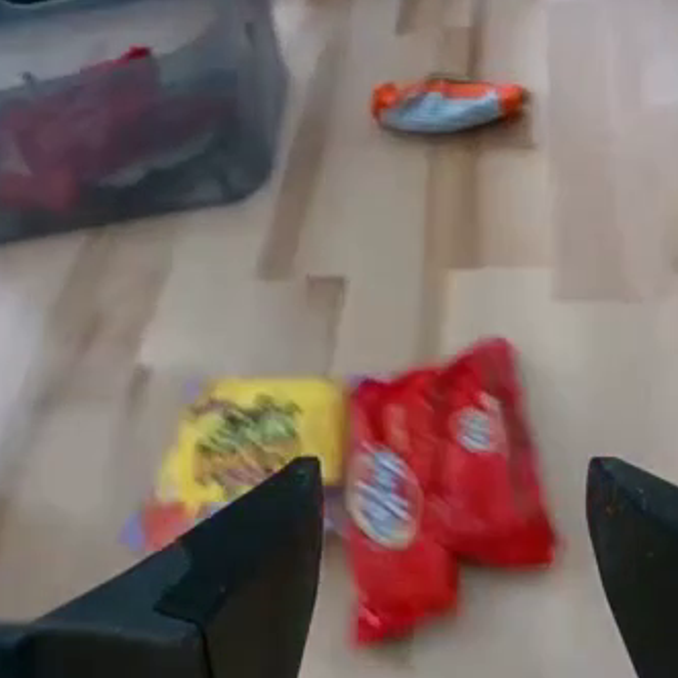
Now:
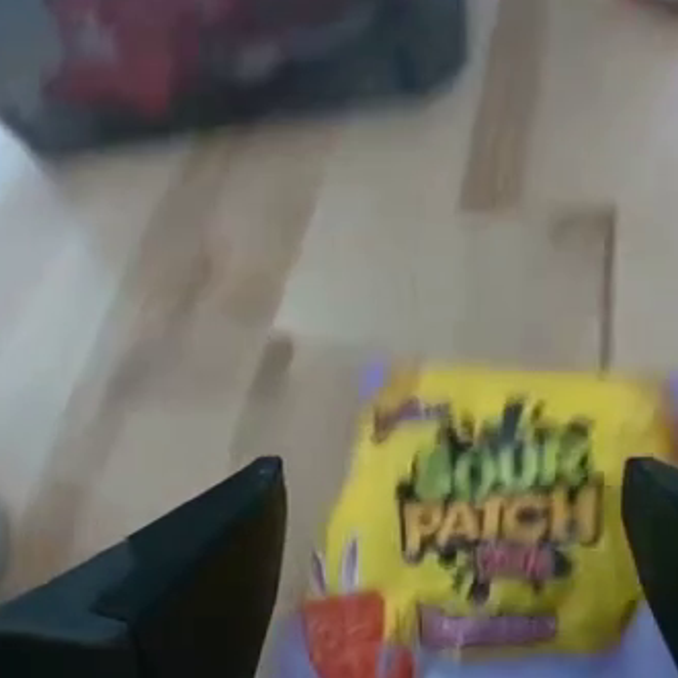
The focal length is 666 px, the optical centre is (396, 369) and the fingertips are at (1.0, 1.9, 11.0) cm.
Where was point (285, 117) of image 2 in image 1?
[149, 215]
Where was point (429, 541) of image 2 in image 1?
[212, 473]
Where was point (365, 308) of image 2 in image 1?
[194, 345]
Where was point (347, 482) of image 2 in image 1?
[173, 445]
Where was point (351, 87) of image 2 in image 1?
[192, 196]
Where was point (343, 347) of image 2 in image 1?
[179, 370]
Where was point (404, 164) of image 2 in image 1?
[225, 248]
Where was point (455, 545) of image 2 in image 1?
[225, 474]
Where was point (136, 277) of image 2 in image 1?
[52, 330]
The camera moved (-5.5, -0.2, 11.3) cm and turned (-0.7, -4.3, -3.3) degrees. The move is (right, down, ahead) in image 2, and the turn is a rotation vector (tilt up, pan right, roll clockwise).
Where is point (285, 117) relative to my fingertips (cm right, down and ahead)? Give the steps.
Match in image 1: (149, 215)
Lens distortion: small
With the camera's turn undone = (149, 215) rotated by (0.7, 4.3, 3.3) degrees = (213, 198)
Parallax in y = 198 - 117 = 81 px
Pixels from centre = 198 - 369 = -171 px
Depth = (focal length * move down - pixels from centre * move ahead) / parallax = (666 * (-0.2) - (-171) * 11.3) / 81 = (-133.2 - (-1932.3)) / 81 = 1799.1 / 81 = 22.2 cm
Right of the camera = (x - centre x) * depth / focal length = (285 - 396) * 22.2 / 666 = -3.7 cm
Down from the camera = (y - centre y) * depth / focal length = (117 - 369) * 22.2 / 666 = -8.4 cm
Offset = (right, down, depth) - fingertips = (-3.7, -8.4, 22.2) - (1.0, 1.9, 11.0) = (-4.7, -10.3, 11.2) cm
Between the fingers? no
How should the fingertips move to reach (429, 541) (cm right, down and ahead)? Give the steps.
Match in image 1: (212, 473)
Lens distortion: small
With the camera's turn undone = (212, 473) rotated by (0.7, 4.3, 3.3) degrees = (260, 454)
Parallax in x = 260 - 429 = -169 px
Pixels from centre = 260 - 396 = -136 px
Depth = (focal length * move right - pixels from centre * move ahead) / parallax = (666 * (-5.5) - (-136) * 11.3) / (-169) = (-3663 - (-1536.8)) / (-169) = -2126.2 / (-169) = 12.6 cm
Right of the camera = (x - centre x) * depth / focal length = (429 - 396) * 12.6 / 666 = 0.6 cm
Down from the camera = (y - centre y) * depth / focal length = (541 - 369) * 12.6 / 666 = 3.3 cm
Offset = (right, down, depth) - fingertips = (0.6, 3.3, 12.6) - (1.0, 1.9, 11.0) = (-0.4, 1.4, 1.6) cm
Between the fingers? maybe
